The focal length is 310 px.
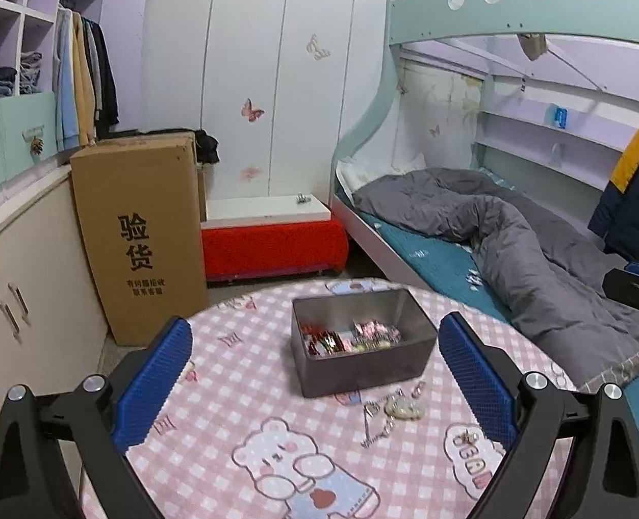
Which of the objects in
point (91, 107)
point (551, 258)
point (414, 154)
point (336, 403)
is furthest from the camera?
point (414, 154)

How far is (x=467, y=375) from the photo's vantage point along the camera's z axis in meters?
0.087

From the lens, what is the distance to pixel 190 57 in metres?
1.252

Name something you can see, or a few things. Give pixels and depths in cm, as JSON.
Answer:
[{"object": "tall cardboard box", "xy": [139, 235], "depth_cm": 95.6}, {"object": "small stud", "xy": [468, 437], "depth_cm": 25.9}, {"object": "red bench", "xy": [272, 240], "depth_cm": 151.6}, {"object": "pink checked bear cloth", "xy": [313, 475], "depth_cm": 22.8}, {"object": "dark grey box", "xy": [366, 365], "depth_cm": 29.6}, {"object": "grey quilt", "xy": [517, 240], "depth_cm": 91.4}]

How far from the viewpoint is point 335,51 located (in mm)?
1464

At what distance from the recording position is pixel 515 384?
0.069m

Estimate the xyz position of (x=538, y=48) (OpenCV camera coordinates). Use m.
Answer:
(0.831, -0.759, 0.758)

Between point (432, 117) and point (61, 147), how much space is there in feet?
6.747

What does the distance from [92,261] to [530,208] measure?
1.901 meters

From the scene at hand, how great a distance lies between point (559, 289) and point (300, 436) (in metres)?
0.829

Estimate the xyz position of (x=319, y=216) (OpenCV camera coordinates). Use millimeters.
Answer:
(0, -219, 1590)

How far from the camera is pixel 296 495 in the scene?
8.23 inches

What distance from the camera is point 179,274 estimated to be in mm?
1085

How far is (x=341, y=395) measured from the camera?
1.025 feet

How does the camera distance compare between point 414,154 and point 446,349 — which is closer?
point 446,349

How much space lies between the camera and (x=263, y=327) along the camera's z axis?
39.4 centimetres

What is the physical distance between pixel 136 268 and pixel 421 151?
180.1cm

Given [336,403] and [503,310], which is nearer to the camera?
[336,403]
